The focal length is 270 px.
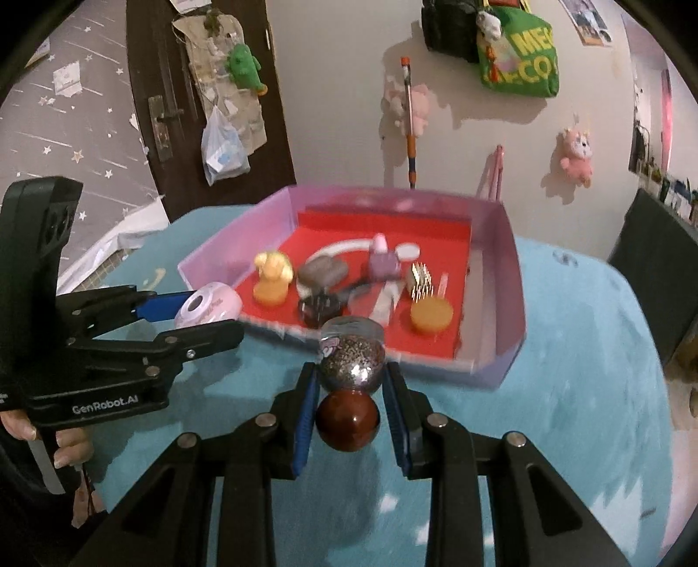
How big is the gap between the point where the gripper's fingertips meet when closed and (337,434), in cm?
3.8

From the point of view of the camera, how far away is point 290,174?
1348mm

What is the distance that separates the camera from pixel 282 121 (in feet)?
3.778

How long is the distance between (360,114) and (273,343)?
120.8cm

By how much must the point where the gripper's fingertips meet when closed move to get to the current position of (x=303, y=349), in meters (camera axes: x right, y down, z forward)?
(-0.041, 0.004, 0.100)

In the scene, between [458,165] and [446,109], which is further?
[458,165]

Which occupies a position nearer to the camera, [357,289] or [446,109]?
[357,289]

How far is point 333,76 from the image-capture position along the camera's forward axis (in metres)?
0.918

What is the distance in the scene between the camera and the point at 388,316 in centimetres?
24.9

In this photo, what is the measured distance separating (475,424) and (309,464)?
0.120 meters

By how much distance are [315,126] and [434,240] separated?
1.185 metres

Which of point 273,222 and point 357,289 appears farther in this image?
point 273,222

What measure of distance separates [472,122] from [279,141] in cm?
94.6

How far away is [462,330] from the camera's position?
0.226 metres

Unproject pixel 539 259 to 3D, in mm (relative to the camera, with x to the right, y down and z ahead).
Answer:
(256, -58, 292)

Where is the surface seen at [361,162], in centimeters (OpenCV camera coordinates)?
(5.9, -69.4, 120.1)

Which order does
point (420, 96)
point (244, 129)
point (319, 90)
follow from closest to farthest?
1. point (420, 96)
2. point (244, 129)
3. point (319, 90)

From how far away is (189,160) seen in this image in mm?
762

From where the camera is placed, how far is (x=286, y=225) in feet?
1.299

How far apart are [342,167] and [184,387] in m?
1.308

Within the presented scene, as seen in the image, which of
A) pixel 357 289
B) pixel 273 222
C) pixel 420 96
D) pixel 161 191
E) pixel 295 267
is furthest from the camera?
pixel 420 96

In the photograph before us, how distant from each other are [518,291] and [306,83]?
1379 mm

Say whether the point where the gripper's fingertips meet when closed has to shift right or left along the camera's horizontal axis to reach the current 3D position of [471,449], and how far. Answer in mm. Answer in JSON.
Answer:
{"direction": "right", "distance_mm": 33}

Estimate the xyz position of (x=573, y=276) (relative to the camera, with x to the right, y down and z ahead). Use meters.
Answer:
(0.295, -0.035, 0.260)

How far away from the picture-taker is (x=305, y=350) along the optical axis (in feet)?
0.755

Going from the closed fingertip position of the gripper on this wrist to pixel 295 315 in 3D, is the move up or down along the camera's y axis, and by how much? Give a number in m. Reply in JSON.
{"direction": "up", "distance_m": 0.024}

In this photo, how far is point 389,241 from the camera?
1.127 feet
